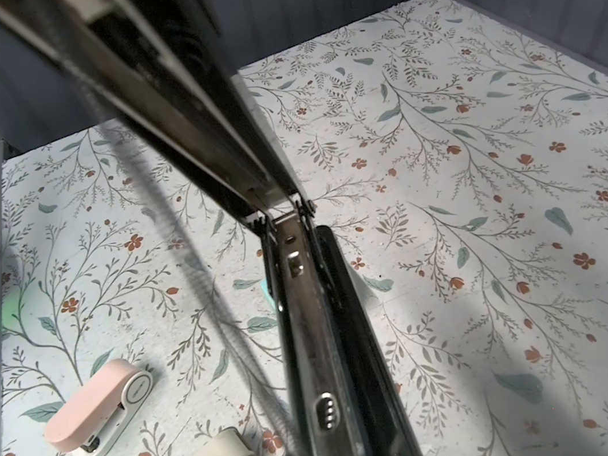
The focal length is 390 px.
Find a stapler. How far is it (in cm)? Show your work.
Position in the image: (87, 426)
Edge pixels: (77, 392), (125, 427)
Apparent size = √((125 − 77)² + (427 − 392)²) = 59 px
Actual size ≈ 4.1 cm
Depth = focal length × actual size / apparent size = 390 × 4.1 / 59 = 27.1 cm
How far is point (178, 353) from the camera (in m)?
0.319
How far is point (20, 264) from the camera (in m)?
0.396
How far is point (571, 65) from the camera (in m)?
0.498
